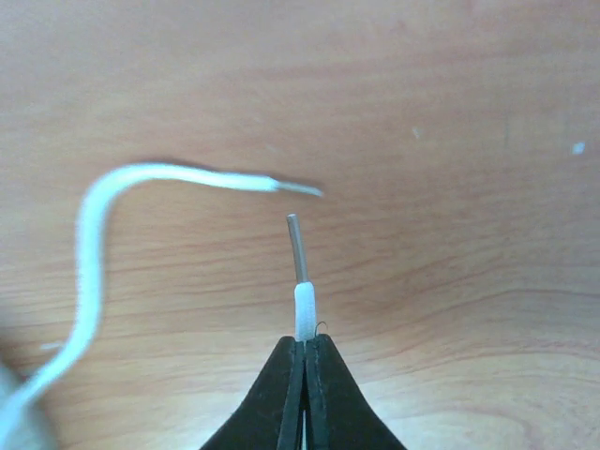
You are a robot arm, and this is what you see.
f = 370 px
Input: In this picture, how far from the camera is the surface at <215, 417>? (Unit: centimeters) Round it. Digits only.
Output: 15
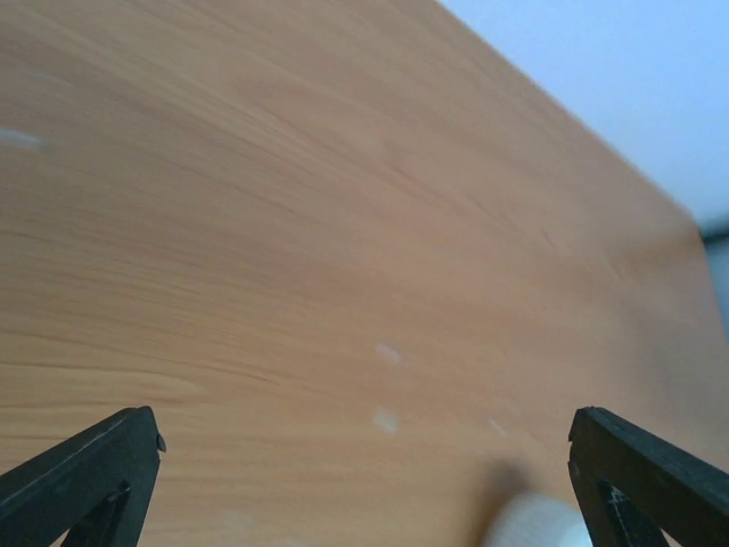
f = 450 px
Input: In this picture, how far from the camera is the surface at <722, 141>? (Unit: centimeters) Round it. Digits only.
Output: 63
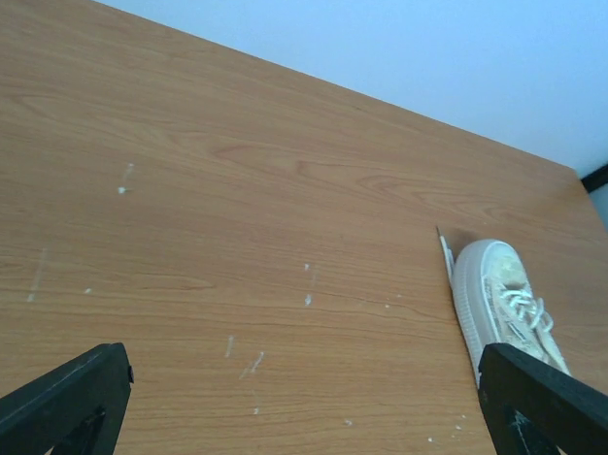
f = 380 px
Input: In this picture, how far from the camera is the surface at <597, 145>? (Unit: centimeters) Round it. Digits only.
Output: 79
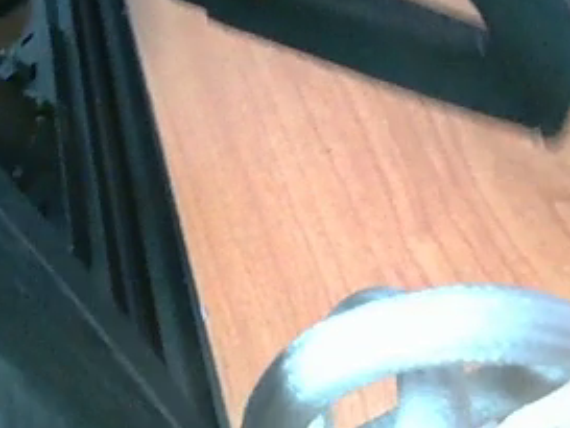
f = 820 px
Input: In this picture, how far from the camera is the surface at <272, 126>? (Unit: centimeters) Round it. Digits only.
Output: 32
